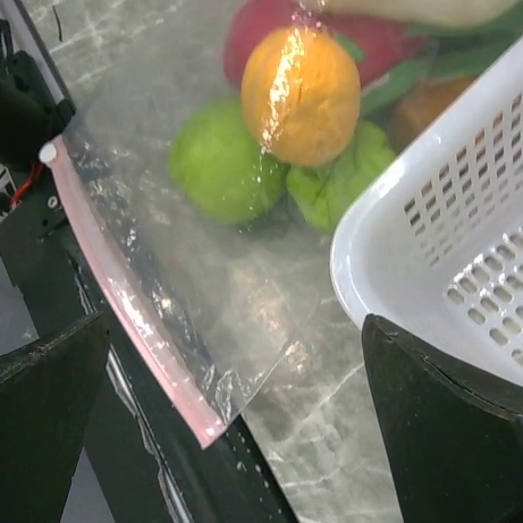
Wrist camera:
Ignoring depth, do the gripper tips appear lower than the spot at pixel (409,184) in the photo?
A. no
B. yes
B.

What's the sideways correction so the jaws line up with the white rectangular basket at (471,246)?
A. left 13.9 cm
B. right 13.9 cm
B.

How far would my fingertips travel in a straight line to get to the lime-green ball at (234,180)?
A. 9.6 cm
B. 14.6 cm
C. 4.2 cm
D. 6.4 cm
B.

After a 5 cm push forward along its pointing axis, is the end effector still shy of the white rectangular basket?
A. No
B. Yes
B.

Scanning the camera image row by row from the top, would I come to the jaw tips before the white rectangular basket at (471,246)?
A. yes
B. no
B.

